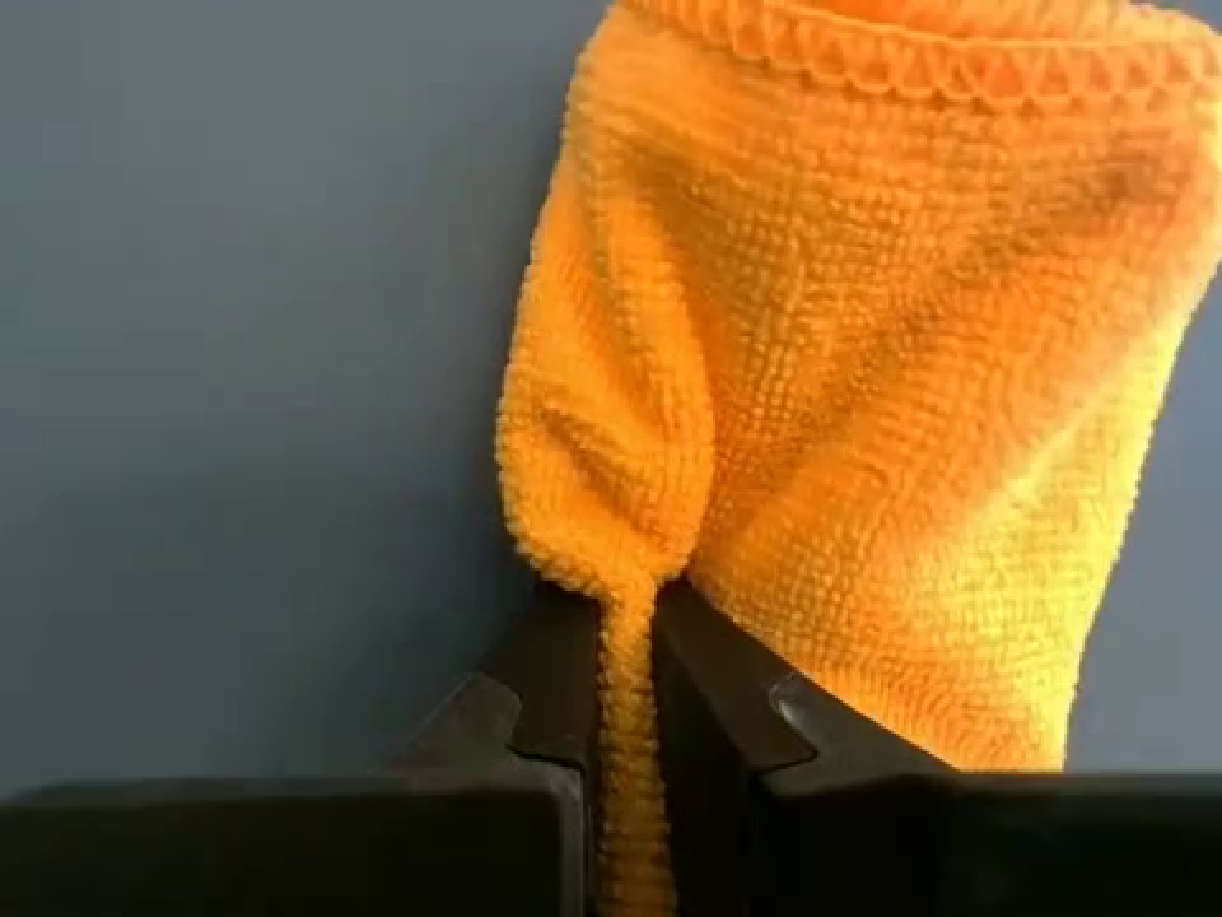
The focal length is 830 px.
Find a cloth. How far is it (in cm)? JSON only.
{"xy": [899, 199], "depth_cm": 9.2}
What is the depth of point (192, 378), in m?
0.105
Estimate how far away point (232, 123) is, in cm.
10.1
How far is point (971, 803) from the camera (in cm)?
3.5
